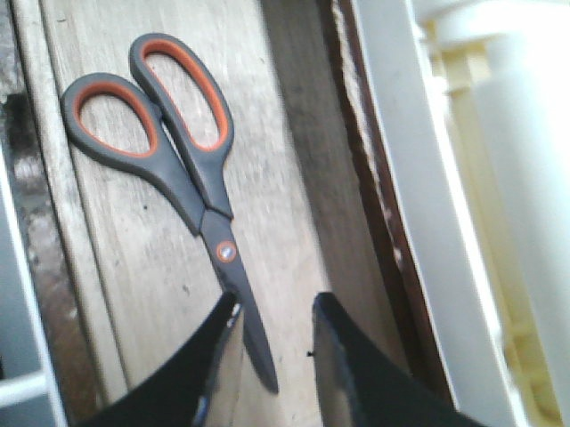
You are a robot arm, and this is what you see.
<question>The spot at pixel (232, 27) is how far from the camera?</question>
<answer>About 25.2 centimetres</answer>
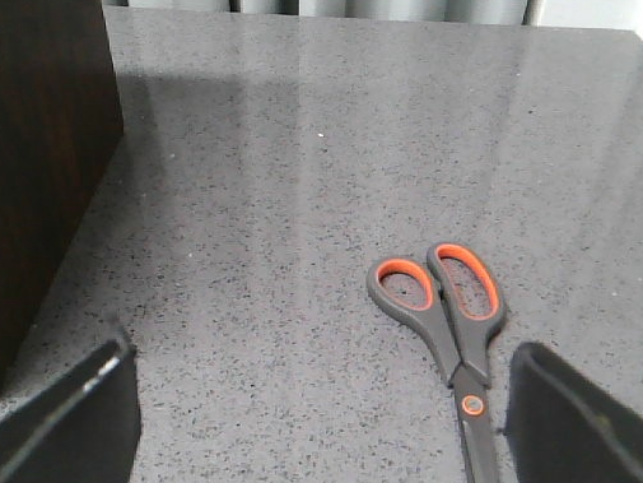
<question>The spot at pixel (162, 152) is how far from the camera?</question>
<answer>About 47.8 centimetres</answer>
